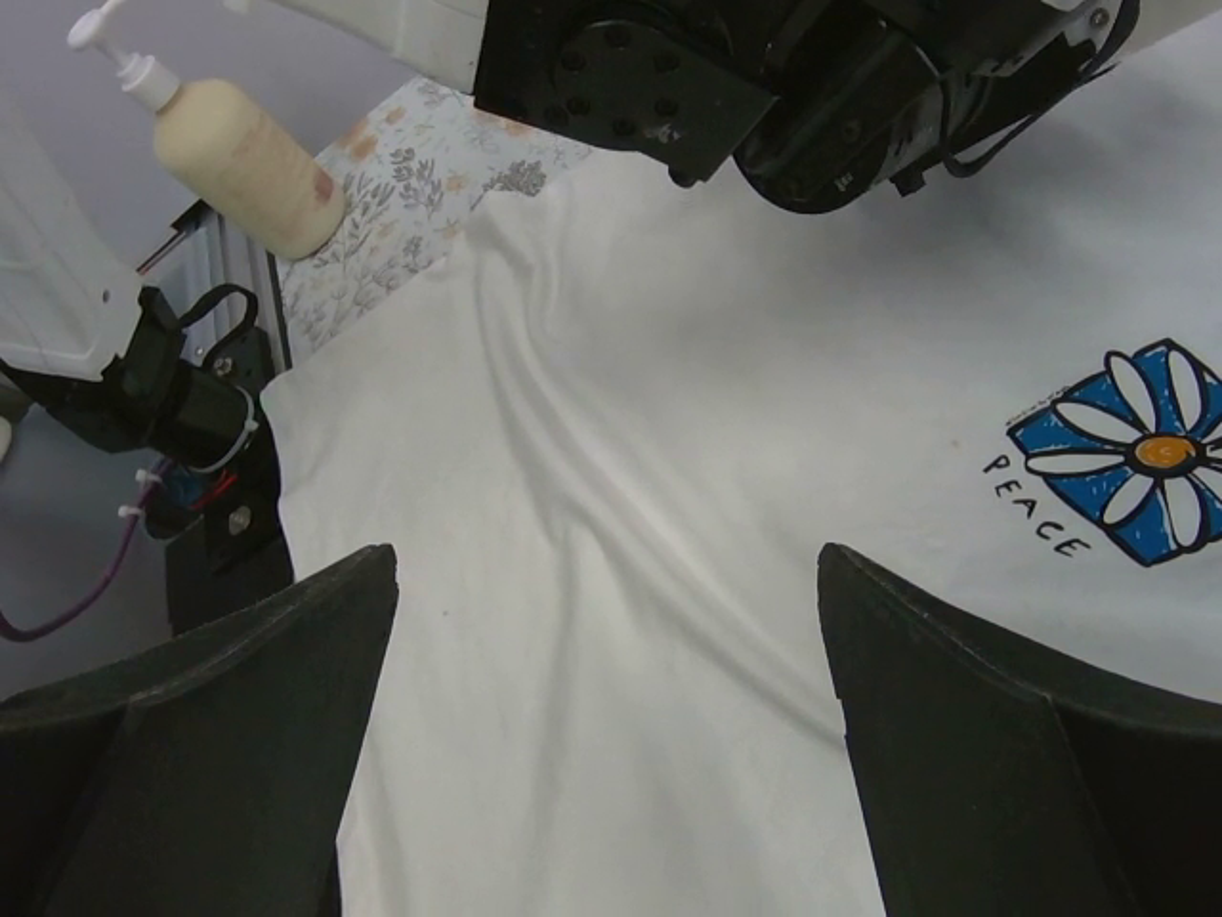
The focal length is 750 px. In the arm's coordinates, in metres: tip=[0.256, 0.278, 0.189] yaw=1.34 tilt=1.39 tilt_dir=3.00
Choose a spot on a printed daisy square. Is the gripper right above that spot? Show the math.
Printed daisy square: pixel (1127, 444)
Where the gripper would land: (803, 709)
Offset right in the picture: about 0.128 m
Offset up in the picture: about 0.084 m
Picture right, in the arm's axes = (cos(yaw), sin(yaw)) = (cos(1.34), sin(1.34)) = (0.229, 0.973)
Picture up, in the arm's axes = (-sin(yaw), cos(yaw)) = (-0.973, 0.229)
Move = offset right * picture right + offset up * picture up = 0.128 * (0.229, 0.973) + 0.084 * (-0.973, 0.229) = (-0.052, 0.144) m
Target = tip + move = (0.256, 0.278) + (-0.052, 0.144) = (0.204, 0.422) m
Length of the move = sqrt((-0.052)^2 + 0.144^2) = 0.153 m
Lined up (within 0.02 m)? 0.153 >= 0.02, so no
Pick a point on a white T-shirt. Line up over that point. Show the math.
White T-shirt: pixel (608, 428)
Where the gripper would land: (803, 709)
Offset right in the picture: about -0.082 m
Offset up in the picture: about 0.143 m
Picture right, in the arm's axes = (cos(yaw), sin(yaw)) = (cos(1.34), sin(1.34)) = (0.229, 0.973)
Picture up, in the arm's axes = (-sin(yaw), cos(yaw)) = (-0.973, 0.229)
Move = offset right * picture right + offset up * picture up = -0.082 * (0.229, 0.973) + 0.143 * (-0.973, 0.229) = (-0.158, -0.047) m
Target = tip + move = (0.256, 0.278) + (-0.158, -0.047) = (0.098, 0.231) m
Length of the move = sqrt((-0.158)^2 + (-0.047)^2) = 0.165 m
Lined up before the move (within 0.02 m)? 0.165 >= 0.02, so no
